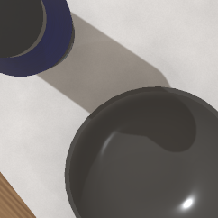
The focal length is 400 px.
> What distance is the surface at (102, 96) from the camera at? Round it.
28 cm
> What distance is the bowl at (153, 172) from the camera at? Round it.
29 cm
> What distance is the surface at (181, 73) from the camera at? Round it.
28 cm
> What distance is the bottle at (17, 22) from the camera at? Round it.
14 cm
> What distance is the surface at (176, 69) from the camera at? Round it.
28 cm
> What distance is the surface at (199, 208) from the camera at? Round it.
28 cm
